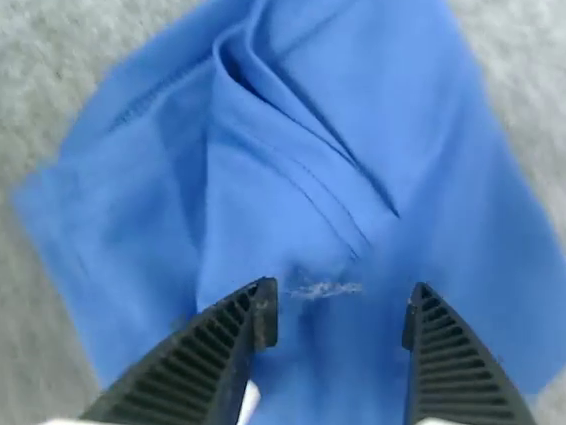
The z-distance from the camera to the point at column 361, row 372 is 15.8 cm.
The estimated depth of the point at column 193, row 11 from the camera is 15.7 cm.
In camera coordinates, the blue shirt seen at column 317, row 168 has a depth of 15.3 cm.
The point at column 361, row 372 lies at a distance from the point at column 104, row 281 of about 9.4 cm.
Along the camera's viewing axis, the point at column 198, row 48 is 15.4 cm out.
The actual distance between the blue shirt seen at column 317, row 168 and the point at column 198, row 48 is close to 5.7 cm.
Relative to the camera, the point at column 93, row 239 sits at a depth of 15.6 cm.
